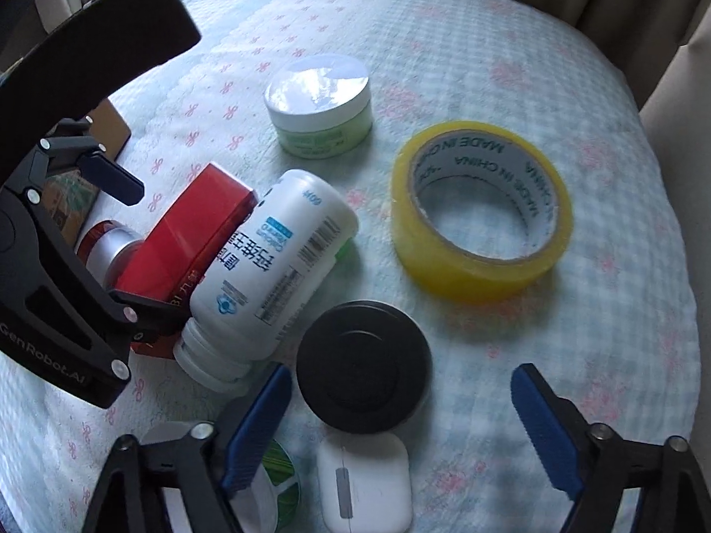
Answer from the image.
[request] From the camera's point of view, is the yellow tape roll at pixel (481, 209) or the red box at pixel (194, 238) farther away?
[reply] the yellow tape roll
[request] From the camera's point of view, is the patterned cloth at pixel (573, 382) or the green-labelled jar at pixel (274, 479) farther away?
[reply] the patterned cloth
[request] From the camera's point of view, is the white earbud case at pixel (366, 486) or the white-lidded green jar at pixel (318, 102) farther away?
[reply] the white-lidded green jar
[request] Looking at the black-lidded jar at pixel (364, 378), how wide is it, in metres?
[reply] Best guess: 0.056m.
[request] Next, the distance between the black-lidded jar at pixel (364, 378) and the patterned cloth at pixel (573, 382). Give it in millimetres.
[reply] 128mm or so.
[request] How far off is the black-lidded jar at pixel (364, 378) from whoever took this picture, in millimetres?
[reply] Close to 122mm.
